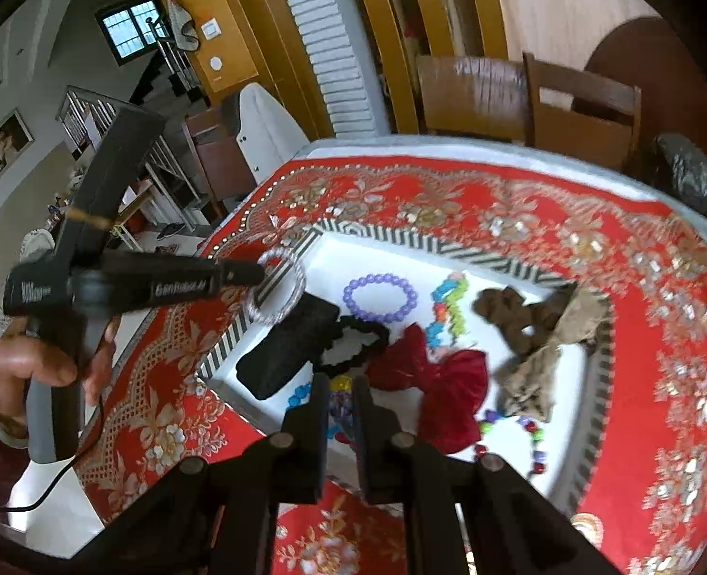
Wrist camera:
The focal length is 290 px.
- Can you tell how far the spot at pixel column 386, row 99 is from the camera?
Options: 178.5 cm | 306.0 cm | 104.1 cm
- 104.1 cm
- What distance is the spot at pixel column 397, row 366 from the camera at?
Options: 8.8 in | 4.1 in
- 8.8 in
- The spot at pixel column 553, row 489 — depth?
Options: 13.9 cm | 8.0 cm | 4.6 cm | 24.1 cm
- 13.9 cm
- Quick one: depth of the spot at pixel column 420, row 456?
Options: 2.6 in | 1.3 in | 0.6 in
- 2.6 in
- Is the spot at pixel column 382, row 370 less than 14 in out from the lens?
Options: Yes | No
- Yes
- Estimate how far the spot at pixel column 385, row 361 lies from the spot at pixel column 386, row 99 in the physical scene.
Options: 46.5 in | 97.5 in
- 46.5 in
